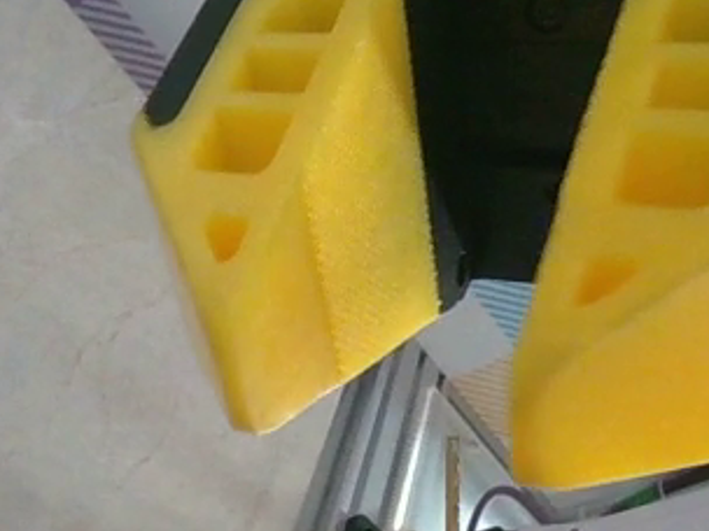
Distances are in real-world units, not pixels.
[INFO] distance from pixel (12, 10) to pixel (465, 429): 49.8 cm
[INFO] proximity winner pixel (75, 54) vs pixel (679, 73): pixel (679, 73)
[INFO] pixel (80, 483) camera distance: 48.3 cm
